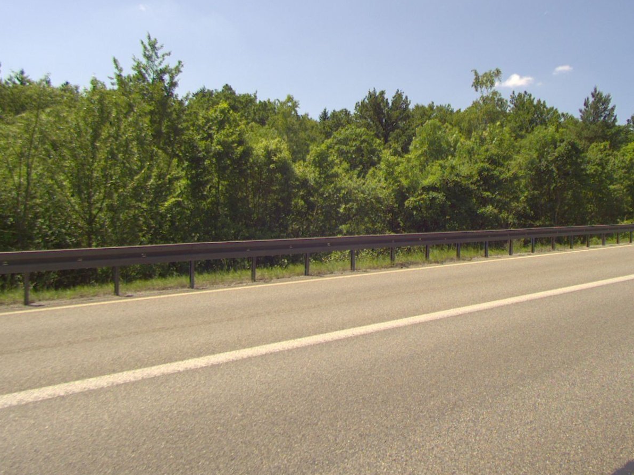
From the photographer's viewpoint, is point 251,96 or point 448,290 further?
point 251,96

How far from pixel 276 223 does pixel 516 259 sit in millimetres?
10572

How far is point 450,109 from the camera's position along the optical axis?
64.3 m

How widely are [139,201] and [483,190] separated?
14140 millimetres

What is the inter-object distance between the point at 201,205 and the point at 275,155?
12.4 feet

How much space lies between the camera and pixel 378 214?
2168cm

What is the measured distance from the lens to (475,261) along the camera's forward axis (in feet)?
44.5

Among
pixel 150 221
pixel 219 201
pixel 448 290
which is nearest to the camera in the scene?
pixel 448 290

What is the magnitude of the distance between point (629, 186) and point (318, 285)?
130ft

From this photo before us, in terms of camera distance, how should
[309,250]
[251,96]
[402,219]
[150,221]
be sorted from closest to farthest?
[309,250] → [150,221] → [402,219] → [251,96]

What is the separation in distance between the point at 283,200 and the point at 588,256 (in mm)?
11988

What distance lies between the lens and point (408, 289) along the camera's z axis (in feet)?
30.6

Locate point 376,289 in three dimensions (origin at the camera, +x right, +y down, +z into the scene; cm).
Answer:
(104, 87, 916)

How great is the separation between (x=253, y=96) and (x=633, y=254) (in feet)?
150

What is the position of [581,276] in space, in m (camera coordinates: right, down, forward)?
(5.64, 0.79, 11.01)

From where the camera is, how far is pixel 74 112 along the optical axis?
1501cm

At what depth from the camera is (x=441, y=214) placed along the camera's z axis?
72.3 ft

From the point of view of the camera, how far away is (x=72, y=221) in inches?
612

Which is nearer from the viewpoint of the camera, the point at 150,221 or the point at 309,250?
the point at 309,250

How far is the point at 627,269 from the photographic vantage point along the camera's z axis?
11904 millimetres

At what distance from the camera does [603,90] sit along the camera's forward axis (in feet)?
130

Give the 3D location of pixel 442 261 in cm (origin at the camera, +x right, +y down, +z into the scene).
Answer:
(338, 61, 1409)

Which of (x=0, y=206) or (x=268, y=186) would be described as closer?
(x=0, y=206)
